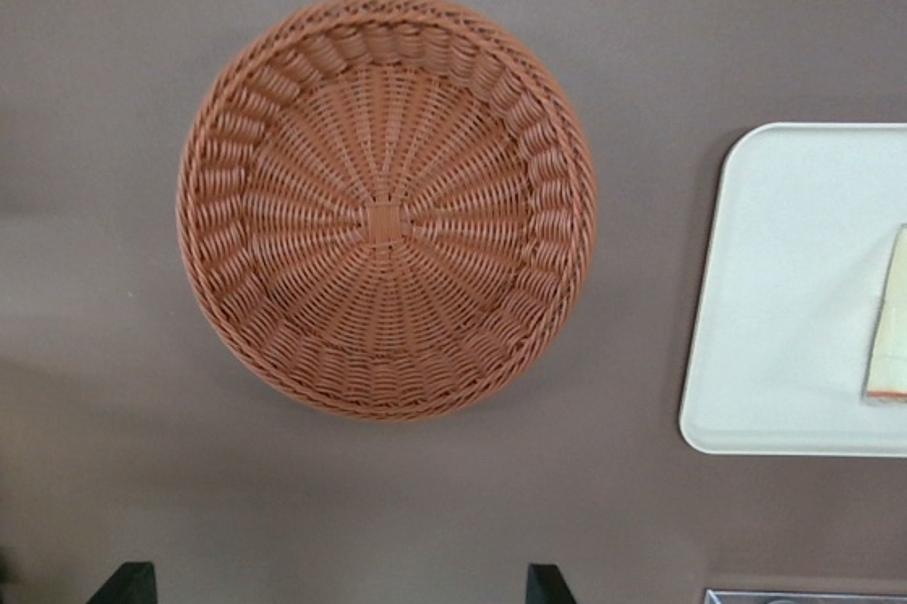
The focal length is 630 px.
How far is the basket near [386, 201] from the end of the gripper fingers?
Distance is 36.3 cm.
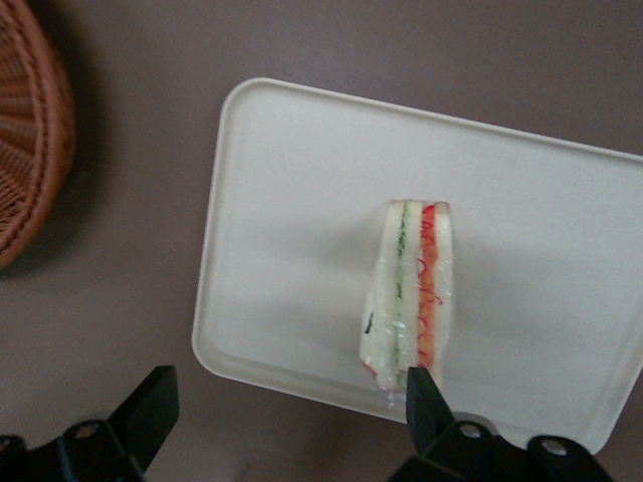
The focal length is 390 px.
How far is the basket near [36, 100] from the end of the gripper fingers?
Distance is 26.9 cm.
